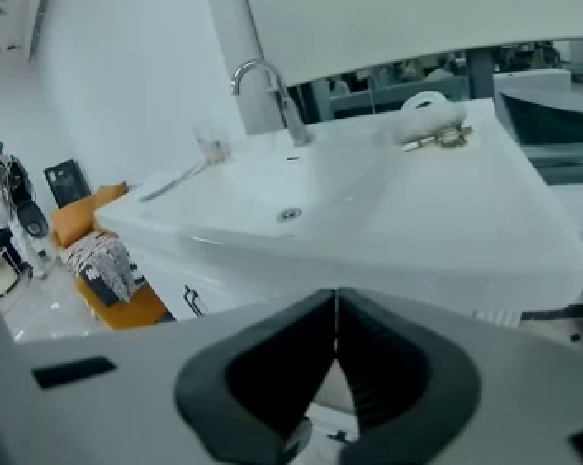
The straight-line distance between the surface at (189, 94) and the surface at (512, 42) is 45 inches.
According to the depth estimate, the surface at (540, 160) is 27 inches from the camera.
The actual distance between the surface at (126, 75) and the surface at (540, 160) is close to 79 inches.
